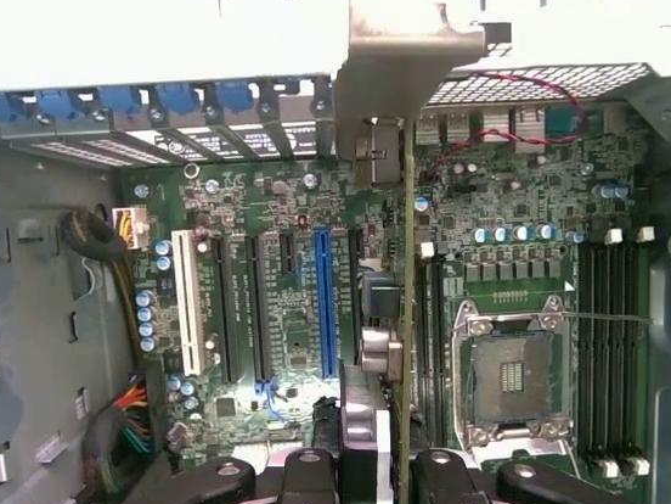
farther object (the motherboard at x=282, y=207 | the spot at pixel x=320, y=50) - the motherboard at x=282, y=207
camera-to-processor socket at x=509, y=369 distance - 29.9 centimeters
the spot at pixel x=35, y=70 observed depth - 13.7 centimeters
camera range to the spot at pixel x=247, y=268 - 29.0 centimeters
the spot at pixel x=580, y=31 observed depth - 14.0 centimeters
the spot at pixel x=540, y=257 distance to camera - 29.6 centimeters
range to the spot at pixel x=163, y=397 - 28.6 centimeters
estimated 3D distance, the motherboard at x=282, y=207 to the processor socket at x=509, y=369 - 17.5 centimeters
